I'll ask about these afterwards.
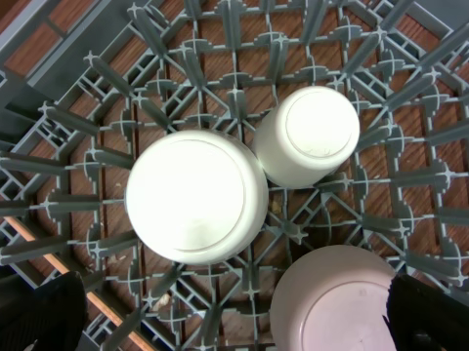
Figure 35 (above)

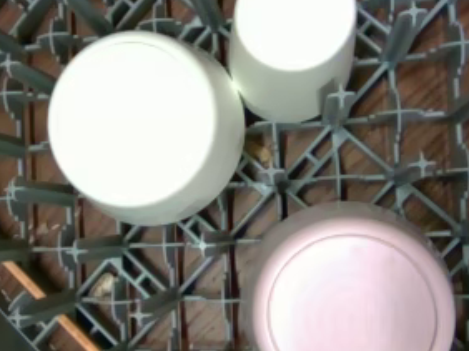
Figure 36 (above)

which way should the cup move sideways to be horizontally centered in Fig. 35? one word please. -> left
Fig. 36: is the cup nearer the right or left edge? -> left
